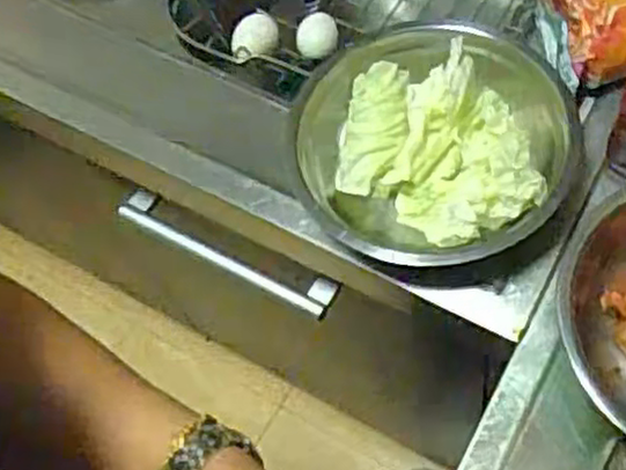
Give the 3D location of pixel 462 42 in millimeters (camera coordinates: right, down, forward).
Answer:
(109, -141, 575)

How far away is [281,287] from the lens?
0.70 metres

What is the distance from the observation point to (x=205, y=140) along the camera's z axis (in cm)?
66.6

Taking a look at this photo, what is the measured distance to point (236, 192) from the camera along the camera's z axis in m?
0.62

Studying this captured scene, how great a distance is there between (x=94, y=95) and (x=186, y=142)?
0.09 metres

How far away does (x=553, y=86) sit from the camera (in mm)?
550

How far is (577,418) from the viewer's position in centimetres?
50.5

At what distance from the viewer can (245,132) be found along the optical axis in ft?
2.18

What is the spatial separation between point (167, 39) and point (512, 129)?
32.8cm

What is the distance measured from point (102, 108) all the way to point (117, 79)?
2.8 cm

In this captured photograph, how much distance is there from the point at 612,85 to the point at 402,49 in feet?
0.55

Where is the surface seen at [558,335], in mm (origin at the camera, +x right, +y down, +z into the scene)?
(163, 67, 529)

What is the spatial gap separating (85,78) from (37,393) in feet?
1.22

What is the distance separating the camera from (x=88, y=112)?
67.6 cm

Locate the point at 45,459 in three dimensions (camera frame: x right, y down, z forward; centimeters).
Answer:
(-11.5, 9.7, 39.4)

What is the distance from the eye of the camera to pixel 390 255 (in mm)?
523

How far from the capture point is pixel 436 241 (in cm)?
55.1

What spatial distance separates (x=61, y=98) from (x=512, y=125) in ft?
1.20
